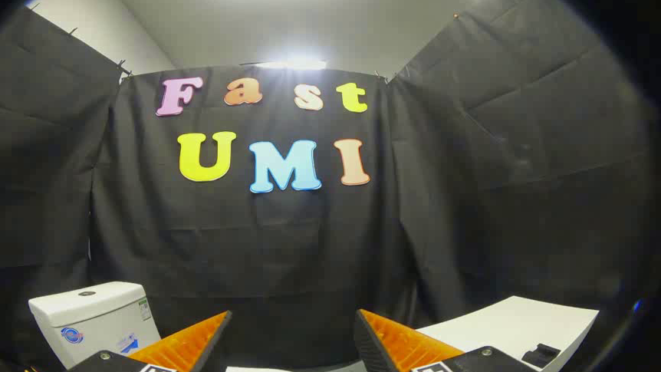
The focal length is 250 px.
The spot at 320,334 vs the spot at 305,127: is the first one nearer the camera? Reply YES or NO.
YES
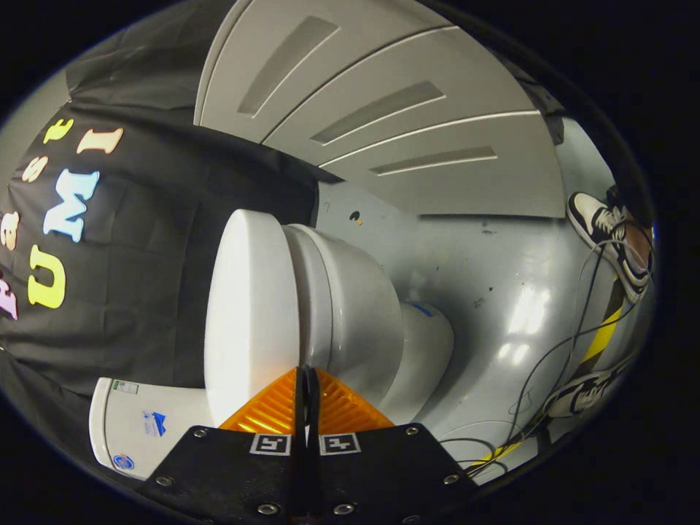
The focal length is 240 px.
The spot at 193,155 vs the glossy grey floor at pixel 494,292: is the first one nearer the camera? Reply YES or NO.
NO
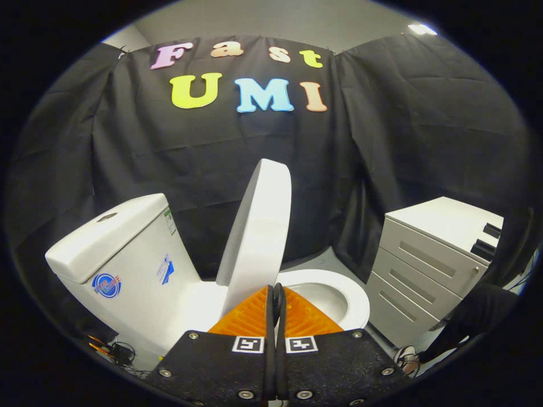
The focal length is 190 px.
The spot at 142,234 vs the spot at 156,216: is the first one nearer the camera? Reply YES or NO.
YES
